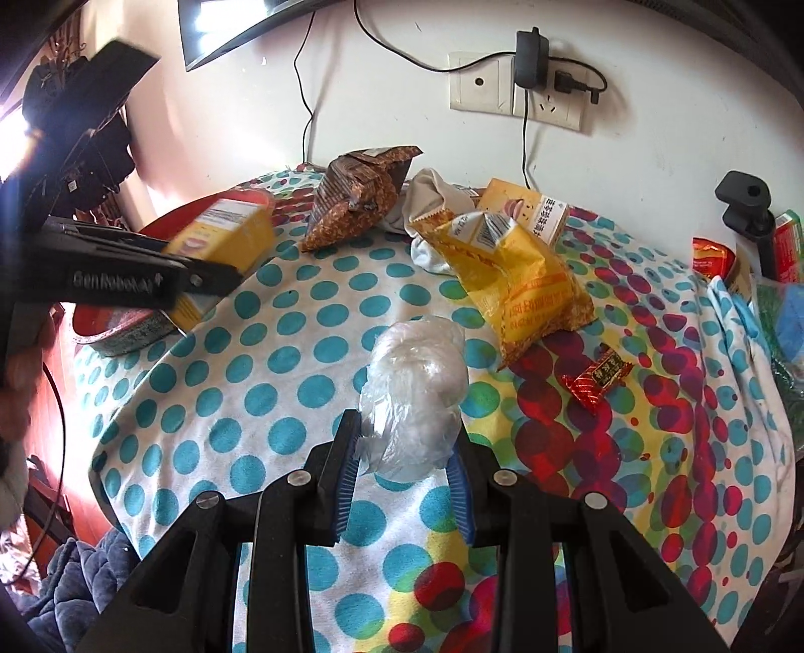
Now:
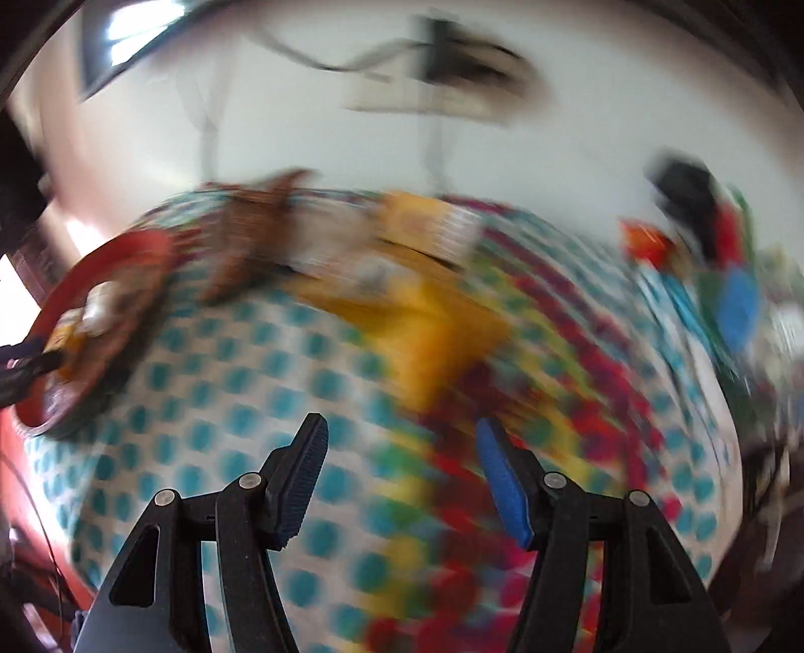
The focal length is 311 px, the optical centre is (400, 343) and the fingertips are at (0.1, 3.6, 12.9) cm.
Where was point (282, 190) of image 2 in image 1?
[392, 158]
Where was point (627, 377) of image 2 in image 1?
[699, 366]
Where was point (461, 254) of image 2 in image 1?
[549, 237]
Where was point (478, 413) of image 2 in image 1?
[565, 371]
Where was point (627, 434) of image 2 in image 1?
[699, 414]
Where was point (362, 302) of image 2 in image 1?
[469, 245]
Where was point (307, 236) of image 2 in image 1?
[413, 201]
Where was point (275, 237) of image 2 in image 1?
[380, 198]
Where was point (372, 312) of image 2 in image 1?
[477, 258]
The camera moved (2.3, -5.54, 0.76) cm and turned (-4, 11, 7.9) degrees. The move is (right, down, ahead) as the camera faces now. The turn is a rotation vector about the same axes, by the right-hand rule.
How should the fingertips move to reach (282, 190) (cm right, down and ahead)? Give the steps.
Match in image 1: (392, 158)
Lens distortion: too large to triangulate
Estimated depth ≈ 22.2 cm
Right of the camera ≈ -9.8 cm
Down from the camera ≈ -12.7 cm
From the fingertips = (right, down, depth) - fingertips = (-9.8, -12.7, 22.2) - (0.1, 3.6, 12.9) = (-9.9, -16.3, 9.3) cm
Between the fingers? no
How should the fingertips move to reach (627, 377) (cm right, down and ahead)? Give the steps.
Match in image 1: (699, 366)
Lens distortion: too large to triangulate
Estimated depth ≈ 20.4 cm
Right of the camera ≈ 18.6 cm
Down from the camera ≈ 2.9 cm
From the fingertips = (right, down, depth) - fingertips = (18.6, 2.9, 20.4) - (0.1, 3.6, 12.9) = (18.5, -0.7, 7.5) cm
Between the fingers? no
